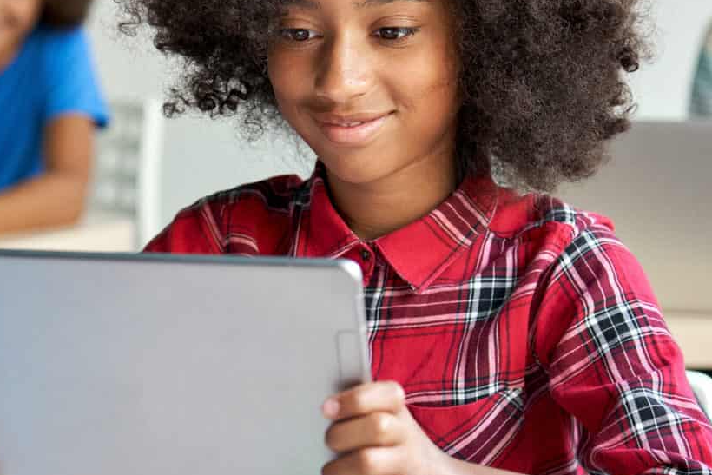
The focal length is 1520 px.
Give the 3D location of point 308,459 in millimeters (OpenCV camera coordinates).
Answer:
(-25, 116, 801)

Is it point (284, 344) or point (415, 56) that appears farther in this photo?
point (415, 56)

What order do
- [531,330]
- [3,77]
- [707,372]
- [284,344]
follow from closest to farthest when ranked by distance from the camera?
1. [284,344]
2. [531,330]
3. [707,372]
4. [3,77]

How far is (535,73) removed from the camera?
1110 mm

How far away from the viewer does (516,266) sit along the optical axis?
1065mm

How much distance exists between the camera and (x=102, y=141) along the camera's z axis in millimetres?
3124

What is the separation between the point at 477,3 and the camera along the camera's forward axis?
1073 millimetres

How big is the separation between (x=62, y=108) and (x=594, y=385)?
1844 millimetres

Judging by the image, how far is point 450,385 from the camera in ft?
3.45

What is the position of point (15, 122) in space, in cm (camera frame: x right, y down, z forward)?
(-62, -21, 273)

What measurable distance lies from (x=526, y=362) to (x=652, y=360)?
107 mm

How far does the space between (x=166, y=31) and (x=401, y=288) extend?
1.07 feet

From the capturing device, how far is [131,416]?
2.67 ft

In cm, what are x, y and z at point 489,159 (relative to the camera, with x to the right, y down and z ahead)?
(10, -6, 116)

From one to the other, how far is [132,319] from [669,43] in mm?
2653

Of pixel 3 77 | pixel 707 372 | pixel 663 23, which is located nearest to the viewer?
pixel 707 372

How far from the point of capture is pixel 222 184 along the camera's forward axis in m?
3.54

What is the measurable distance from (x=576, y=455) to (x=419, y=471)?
11.7 inches

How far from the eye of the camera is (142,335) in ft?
2.58

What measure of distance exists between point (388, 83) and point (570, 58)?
0.15 metres

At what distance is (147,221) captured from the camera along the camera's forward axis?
3.00 m

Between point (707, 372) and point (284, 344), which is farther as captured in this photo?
point (707, 372)
